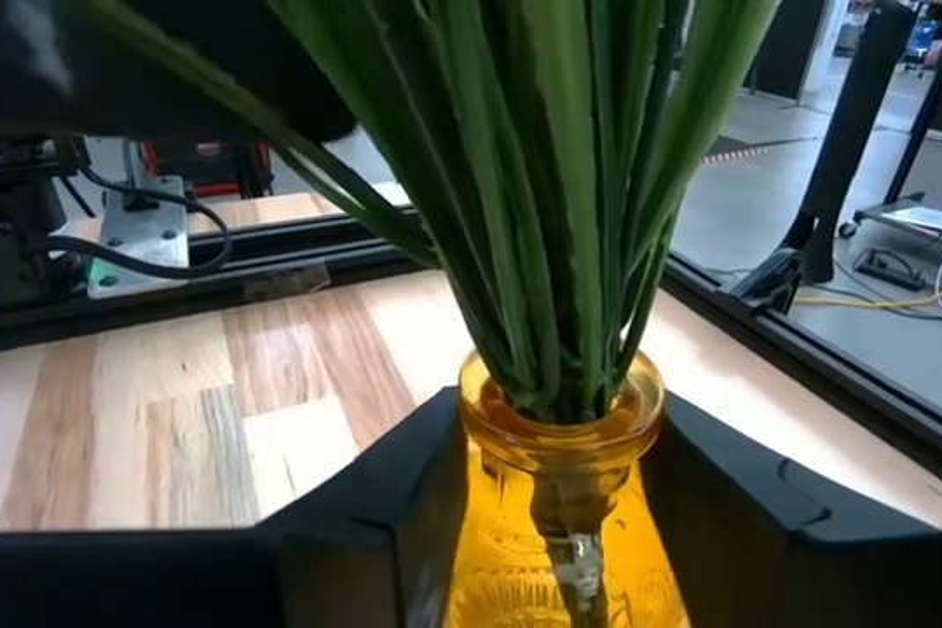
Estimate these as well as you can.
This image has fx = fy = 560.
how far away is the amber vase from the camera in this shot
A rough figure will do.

9 cm

